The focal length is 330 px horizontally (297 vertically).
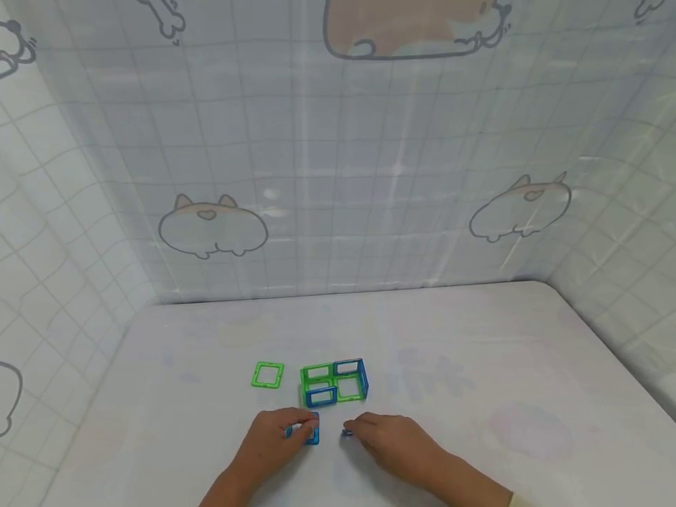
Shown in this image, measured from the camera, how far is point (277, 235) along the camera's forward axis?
645mm

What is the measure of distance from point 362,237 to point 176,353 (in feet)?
1.534

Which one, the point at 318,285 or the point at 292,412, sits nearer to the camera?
the point at 292,412

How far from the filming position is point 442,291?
83.0cm

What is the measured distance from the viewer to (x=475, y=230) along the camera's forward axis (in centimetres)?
69.6

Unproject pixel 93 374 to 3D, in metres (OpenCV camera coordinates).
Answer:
(-0.464, 0.255, 0.582)

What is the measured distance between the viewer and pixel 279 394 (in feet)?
1.953

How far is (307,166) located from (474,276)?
1.669 feet

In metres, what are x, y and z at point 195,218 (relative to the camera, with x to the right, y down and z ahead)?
(-0.265, -0.071, 0.588)

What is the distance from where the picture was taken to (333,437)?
0.546m

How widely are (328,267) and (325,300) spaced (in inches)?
4.44

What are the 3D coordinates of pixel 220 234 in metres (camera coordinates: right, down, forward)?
(-0.230, -0.041, 0.620)

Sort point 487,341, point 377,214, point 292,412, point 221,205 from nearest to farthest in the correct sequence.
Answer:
1. point 292,412
2. point 221,205
3. point 377,214
4. point 487,341

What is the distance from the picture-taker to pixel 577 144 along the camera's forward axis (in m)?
0.595

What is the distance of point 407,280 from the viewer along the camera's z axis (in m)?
0.795

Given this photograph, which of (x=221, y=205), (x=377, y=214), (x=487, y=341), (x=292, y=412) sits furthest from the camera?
(x=487, y=341)

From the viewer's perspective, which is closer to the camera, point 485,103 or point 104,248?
point 485,103

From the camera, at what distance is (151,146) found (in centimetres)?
48.6

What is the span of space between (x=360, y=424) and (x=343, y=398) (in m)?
0.118

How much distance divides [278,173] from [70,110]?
31.7 centimetres

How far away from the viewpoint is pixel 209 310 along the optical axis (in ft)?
2.514

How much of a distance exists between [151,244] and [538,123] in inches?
28.94
